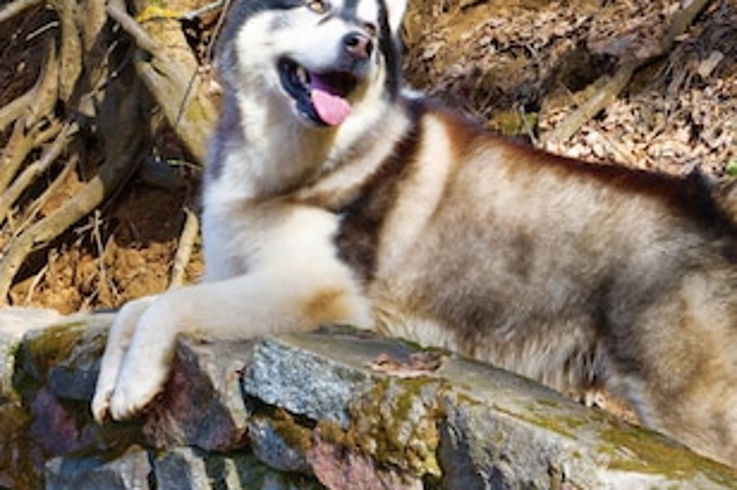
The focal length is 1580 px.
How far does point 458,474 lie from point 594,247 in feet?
2.88

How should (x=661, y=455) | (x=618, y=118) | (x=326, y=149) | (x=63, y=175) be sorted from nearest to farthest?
(x=661, y=455) → (x=326, y=149) → (x=618, y=118) → (x=63, y=175)

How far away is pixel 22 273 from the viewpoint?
27.8 ft

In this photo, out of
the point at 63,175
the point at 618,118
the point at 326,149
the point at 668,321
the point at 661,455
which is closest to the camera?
the point at 661,455

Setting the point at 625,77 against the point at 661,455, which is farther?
the point at 625,77

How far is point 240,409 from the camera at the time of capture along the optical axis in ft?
13.3

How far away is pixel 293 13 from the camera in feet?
15.3

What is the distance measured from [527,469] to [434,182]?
138 cm

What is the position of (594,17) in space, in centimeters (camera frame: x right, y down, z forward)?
(110, -111, 761)

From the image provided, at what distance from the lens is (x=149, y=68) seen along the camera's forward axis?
806cm

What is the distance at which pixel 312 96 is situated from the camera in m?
4.53

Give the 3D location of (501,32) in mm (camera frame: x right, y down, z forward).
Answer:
(665, -1066, 7853)

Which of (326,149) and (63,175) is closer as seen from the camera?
(326,149)

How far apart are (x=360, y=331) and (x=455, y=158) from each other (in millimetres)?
679

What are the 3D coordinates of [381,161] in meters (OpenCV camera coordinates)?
(0.04, -0.24, 4.57)

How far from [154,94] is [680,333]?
461cm

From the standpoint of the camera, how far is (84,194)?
27.2 feet

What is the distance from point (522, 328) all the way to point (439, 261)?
0.35 m

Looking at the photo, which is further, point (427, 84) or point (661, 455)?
point (427, 84)

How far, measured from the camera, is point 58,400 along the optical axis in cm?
472

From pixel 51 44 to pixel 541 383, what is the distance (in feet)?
17.8

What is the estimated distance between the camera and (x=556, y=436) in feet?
10.8

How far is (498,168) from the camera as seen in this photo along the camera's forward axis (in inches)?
176
